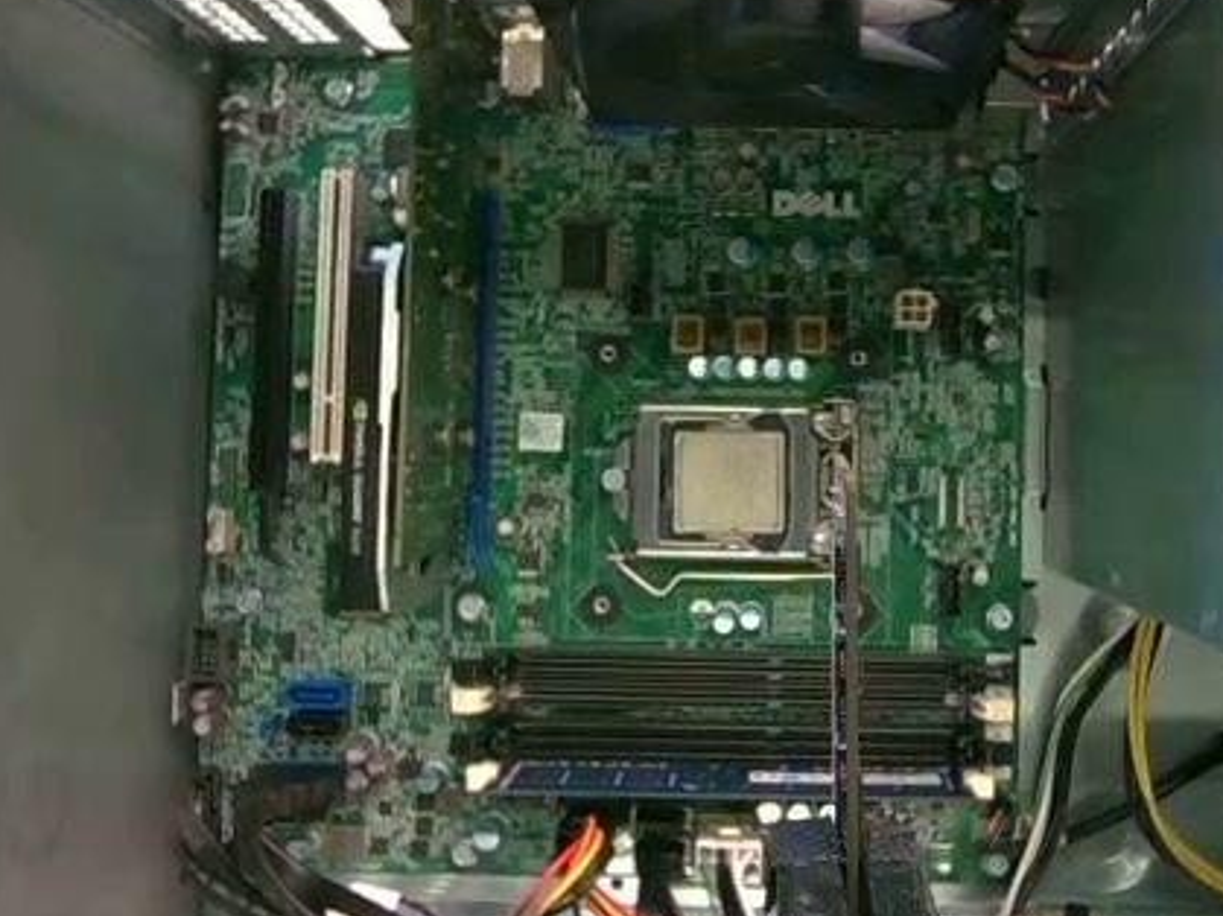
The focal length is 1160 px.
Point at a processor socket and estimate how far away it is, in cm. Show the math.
Position in the image: (722, 479)
Opposite edges: (629, 482), (815, 482)
Size in the image = 815 - 629 = 186 px
Physical size ≈ 5.5 cm
Depth = focal length × physical size / size in the image = 1160 × 5.5 / 186 = 34.3 cm
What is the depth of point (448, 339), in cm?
30.7
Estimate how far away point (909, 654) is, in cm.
33.9
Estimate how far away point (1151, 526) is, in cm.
25.2
